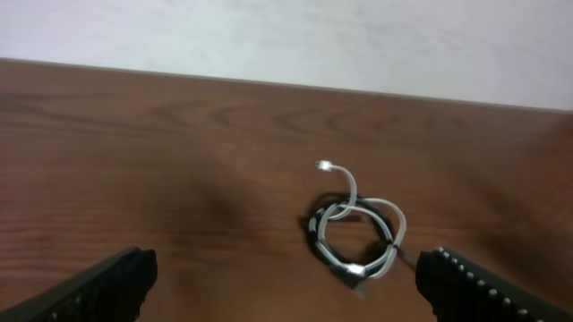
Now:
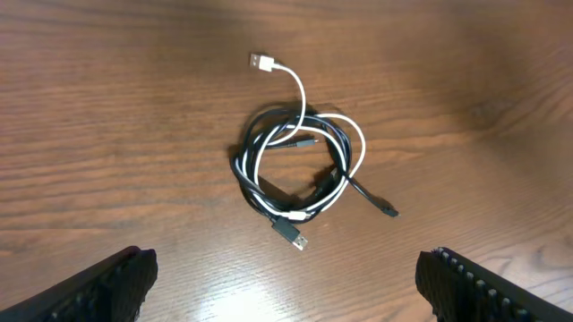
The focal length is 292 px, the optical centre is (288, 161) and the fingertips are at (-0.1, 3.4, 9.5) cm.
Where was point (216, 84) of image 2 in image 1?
[289, 178]
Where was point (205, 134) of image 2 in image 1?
[282, 207]
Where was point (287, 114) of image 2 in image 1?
[342, 198]
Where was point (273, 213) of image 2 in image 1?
[337, 264]
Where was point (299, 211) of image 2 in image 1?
[358, 265]
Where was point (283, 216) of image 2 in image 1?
[345, 267]
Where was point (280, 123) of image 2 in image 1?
[337, 203]
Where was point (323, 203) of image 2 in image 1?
[376, 263]
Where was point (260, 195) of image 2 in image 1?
[327, 249]
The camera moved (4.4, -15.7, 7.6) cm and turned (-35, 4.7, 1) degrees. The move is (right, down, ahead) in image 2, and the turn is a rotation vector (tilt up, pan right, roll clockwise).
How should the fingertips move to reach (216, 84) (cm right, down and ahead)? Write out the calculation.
Same point in image 1: (289, 178)
Lens distortion: small
Corrected for the turn = (289, 178) rotated by (35, -4.7, -1) degrees = (261, -19)
Disparity in y = -19 - 84 = -103 px
Pixels from centre = -19 - 161 = -180 px
Depth = (focal length · move down - pixels from centre · move ahead) / disparity = (292 · (-15.7) - (-180) · 7.6) / (-103) = (-4584.4 - (-1368)) / (-103) = -3216.4 / (-103) = 31.2 cm
Right of the camera = (x - centre x) · depth / focal length = (216 - 288) · 31.2 / 292 = -7.7 cm
Down from the camera = (y - centre y) · depth / focal length = (84 - 161) · 31.2 / 292 = -8.2 cm
From the fingertips = (right, down, depth) - fingertips = (-7.7, -8.2, 31.2) - (-0.1, 3.4, 9.5) = (-7.6, -11.6, 21.7) cm
Between the fingers? no
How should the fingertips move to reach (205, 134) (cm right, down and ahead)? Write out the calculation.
Same point in image 1: (282, 207)
Lens distortion: small
Corrected for the turn = (282, 207) rotated by (35, -4.7, -1) degrees = (254, 18)
Disparity in y = 18 - 134 = -116 px
Pixels from centre = 18 - 161 = -143 px
Depth = (focal length · move down - pixels from centre · move ahead) / disparity = (292 · (-15.7) - (-143) · 7.6) / (-116) = (-4584.4 - (-1086.8)) / (-116) = -3497.6 / (-116) = 30.2 cm
Right of the camera = (x - centre x) · depth / focal length = (205 - 288) · 30.2 / 292 = -8.6 cm
Down from the camera = (y - centre y) · depth / focal length = (134 - 161) · 30.2 / 292 = -2.8 cm
From the fingertips = (right, down, depth) - fingertips = (-8.6, -2.8, 30.2) - (-0.1, 3.4, 9.5) = (-8.5, -6.2, 20.7) cm
Between the fingers? no
